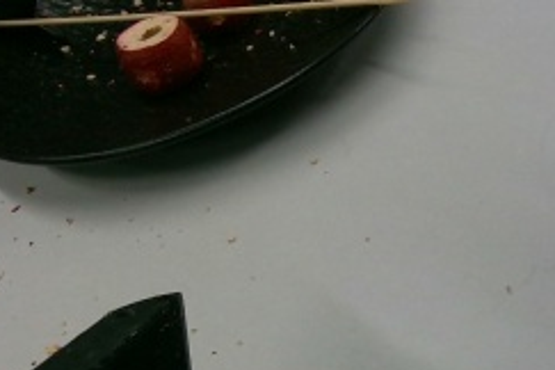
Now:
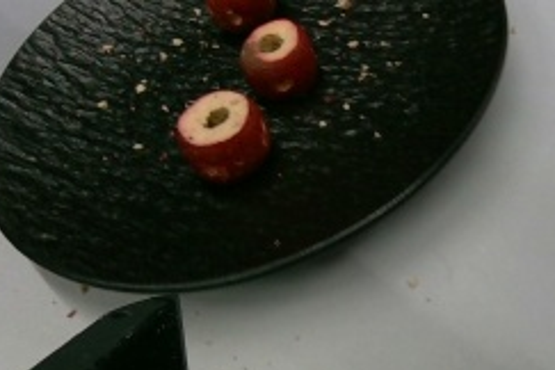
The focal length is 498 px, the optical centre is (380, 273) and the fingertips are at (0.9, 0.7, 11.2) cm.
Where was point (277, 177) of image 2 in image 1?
[204, 86]
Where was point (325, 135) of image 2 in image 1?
[250, 55]
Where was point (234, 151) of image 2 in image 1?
[162, 57]
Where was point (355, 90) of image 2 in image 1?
[281, 22]
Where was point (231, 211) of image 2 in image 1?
[159, 111]
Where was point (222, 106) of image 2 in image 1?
[157, 25]
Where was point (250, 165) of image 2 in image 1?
[178, 74]
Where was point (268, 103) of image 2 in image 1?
[206, 38]
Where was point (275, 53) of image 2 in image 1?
out of view
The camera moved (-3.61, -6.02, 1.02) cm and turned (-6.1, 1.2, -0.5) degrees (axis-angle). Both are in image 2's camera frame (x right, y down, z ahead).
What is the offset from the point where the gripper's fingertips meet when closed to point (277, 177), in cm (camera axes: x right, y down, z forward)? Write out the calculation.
Same point in image 1: (204, 86)
Lens distortion: small
Corrected for the turn = (204, 86) rotated by (6.1, -1.2, 0.5) degrees = (185, 19)
Shift in y = 19 - 177 = -158 px
Pixels from centre = 19 - 273 = -254 px
Depth = (focal length * move down - pixels from centre * move ahead) / shift = (498 * (-6.02) - (-254) * 1.02) / (-158) = (-2997.96 - (-259.08)) / (-158) = -2738.88 / (-158) = 17.3 cm
Right of the camera = (x - centre x) * depth / focal length = (277 - 380) * 17.3 / 498 = -3.6 cm
Down from the camera = (y - centre y) * depth / focal length = (177 - 273) * 17.3 / 498 = -3.3 cm
From the fingertips = (right, down, depth) - fingertips = (-3.6, -3.3, 17.3) - (0.9, 0.7, 11.2) = (-4.5, -4.0, 6.1) cm
Is that point where the fingertips would close? no
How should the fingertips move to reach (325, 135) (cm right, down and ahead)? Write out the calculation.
Same point in image 1: (250, 55)
Lens distortion: small
Corrected for the turn = (250, 55) rotated by (6.1, -1.2, 0.5) degrees = (234, -14)
Shift in y = -14 - 135 = -149 px
Pixels from centre = -14 - 273 = -287 px
Depth = (focal length * move down - pixels from centre * move ahead) / shift = (498 * (-6.02) - (-287) * 1.02) / (-149) = (-2997.96 - (-292.74)) / (-149) = -2705.22 / (-149) = 18.2 cm
Right of the camera = (x - centre x) * depth / focal length = (325 - 380) * 18.2 / 498 = -2.0 cm
Down from the camera = (y - centre y) * depth / focal length = (135 - 273) * 18.2 / 498 = -5.0 cm
From the fingertips = (right, down, depth) - fingertips = (-2.0, -5.0, 18.2) - (0.9, 0.7, 11.2) = (-2.9, -5.7, 7.0) cm
Is that point where the fingertips would close? no
